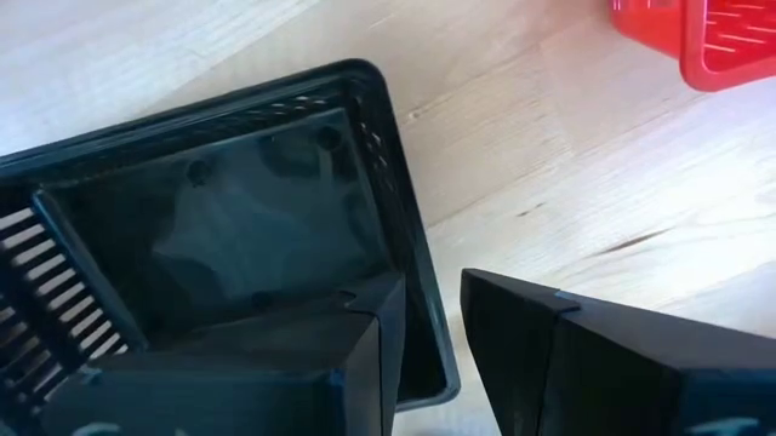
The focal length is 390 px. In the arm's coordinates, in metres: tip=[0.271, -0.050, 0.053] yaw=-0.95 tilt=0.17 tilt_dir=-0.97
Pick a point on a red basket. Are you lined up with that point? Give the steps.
Red basket: at (734, 41)
Where the gripper would land: (387, 212)
Offset right in the picture ~ 0.100 m
Offset up in the picture ~ 0.066 m
Picture right, in the arm's axes = (cos(yaw), sin(yaw)) = (cos(-0.95), sin(-0.95)) = (0.582, -0.813)
Picture up, in the arm's axes = (-sin(yaw), cos(yaw)) = (0.813, 0.582)
Move = offset right * picture right + offset up * picture up = 0.100 * (0.582, -0.813) + 0.066 * (0.813, 0.582) = (0.112, -0.043) m
Goal = tip + move = (0.271, -0.050) + (0.112, -0.043) = (0.383, -0.093) m
Distance to move = sqrt(0.112**2 + (-0.043)**2) = 0.120 m
Lined up (within 0.02 m)? 0.120 >= 0.02, so no
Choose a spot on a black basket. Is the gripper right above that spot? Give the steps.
Black basket: at (321, 108)
Where the gripper would land: (387, 212)
Offset right in the picture ~ -0.025 m
Offset up in the picture ~ 0.045 m
Picture right, in the arm's axes = (cos(yaw), sin(yaw)) = (cos(-0.95), sin(-0.95)) = (0.582, -0.813)
Picture up, in the arm's axes = (-sin(yaw), cos(yaw)) = (0.813, 0.582)
Move = offset right * picture right + offset up * picture up = -0.025 * (0.582, -0.813) + 0.045 * (0.813, 0.582) = (0.022, 0.047) m
Goal = tip + move = (0.271, -0.050) + (0.022, 0.047) = (0.293, -0.003) m
Distance to move = sqrt(0.022**2 + 0.047**2) = 0.052 m
Lined up (within 0.02 m)? 0.052 >= 0.02, so no
